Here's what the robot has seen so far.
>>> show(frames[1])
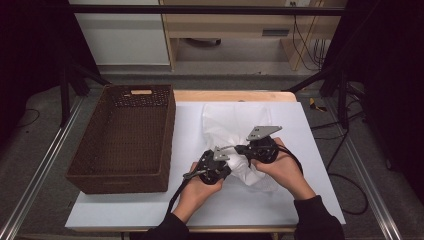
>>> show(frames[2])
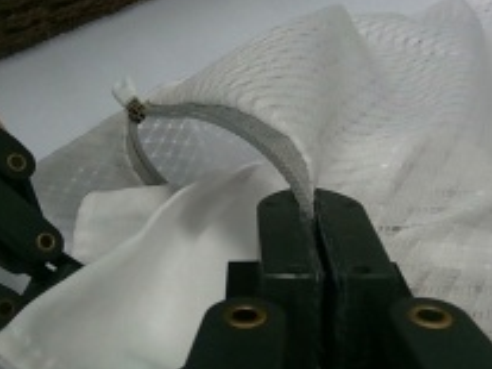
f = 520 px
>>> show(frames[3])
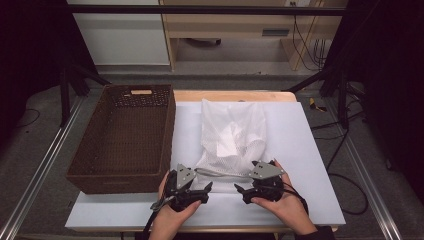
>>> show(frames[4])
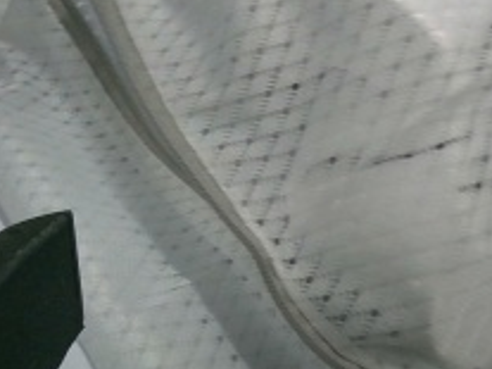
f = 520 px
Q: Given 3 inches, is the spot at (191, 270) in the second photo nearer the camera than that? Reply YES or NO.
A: NO
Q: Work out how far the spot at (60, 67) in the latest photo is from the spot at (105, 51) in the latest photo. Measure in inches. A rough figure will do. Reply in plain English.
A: The straight-line distance between the spot at (60, 67) in the latest photo and the spot at (105, 51) in the latest photo is 1 inch.
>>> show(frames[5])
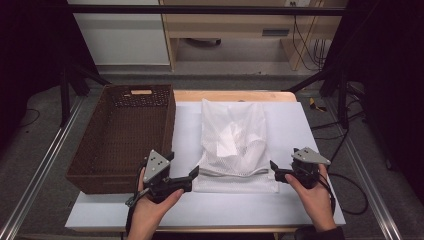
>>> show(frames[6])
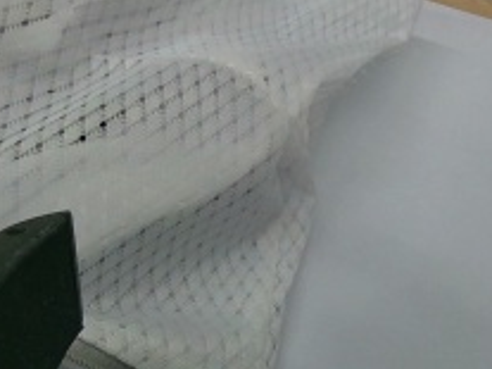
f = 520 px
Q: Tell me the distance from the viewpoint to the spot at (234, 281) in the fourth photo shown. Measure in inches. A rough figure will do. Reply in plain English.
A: Along the camera's viewing axis, the spot at (234, 281) in the fourth photo shown is 6 inches out.
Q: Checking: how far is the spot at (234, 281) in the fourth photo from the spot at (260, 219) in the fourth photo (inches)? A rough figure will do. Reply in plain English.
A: The direct distance between the spot at (234, 281) in the fourth photo and the spot at (260, 219) in the fourth photo works out to 1 inch.
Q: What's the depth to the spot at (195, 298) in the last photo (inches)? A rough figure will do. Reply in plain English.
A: From where the picture was taken, the spot at (195, 298) in the last photo is about 7 inches away.
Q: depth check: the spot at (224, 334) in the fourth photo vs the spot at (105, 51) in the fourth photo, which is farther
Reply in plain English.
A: Of the spot at (224, 334) in the fourth photo and the spot at (105, 51) in the fourth photo, the more distant from the viewpoint is the spot at (105, 51) in the fourth photo.
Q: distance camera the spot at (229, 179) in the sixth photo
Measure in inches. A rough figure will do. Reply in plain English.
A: The camera is separated from the spot at (229, 179) in the sixth photo by 7 inches.
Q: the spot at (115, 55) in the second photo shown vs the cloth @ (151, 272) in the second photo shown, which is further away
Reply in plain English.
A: Between the spot at (115, 55) in the second photo shown and the cloth @ (151, 272) in the second photo shown, the object deeper in the scene is the spot at (115, 55) in the second photo shown.
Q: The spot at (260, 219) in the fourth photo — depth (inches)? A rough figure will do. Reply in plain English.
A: The depth of the spot at (260, 219) in the fourth photo is 6 inches.
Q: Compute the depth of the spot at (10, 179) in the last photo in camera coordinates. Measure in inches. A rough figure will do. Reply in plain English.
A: The spot at (10, 179) in the last photo lies at roughly 6 inches from the camera.
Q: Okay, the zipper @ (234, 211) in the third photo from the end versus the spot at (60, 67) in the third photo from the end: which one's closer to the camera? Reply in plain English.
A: The zipper @ (234, 211) in the third photo from the end and the spot at (60, 67) in the third photo from the end differ in depth, and the closer of them is the zipper @ (234, 211) in the third photo from the end.
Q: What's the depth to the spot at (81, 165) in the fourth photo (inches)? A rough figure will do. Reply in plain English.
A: The spot at (81, 165) in the fourth photo has a depth from the camera of 7 inches.
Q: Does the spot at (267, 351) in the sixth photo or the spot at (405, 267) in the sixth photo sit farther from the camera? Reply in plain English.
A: Between the spot at (405, 267) in the sixth photo and the spot at (267, 351) in the sixth photo, the one that lies farther from the camera is the spot at (405, 267) in the sixth photo.
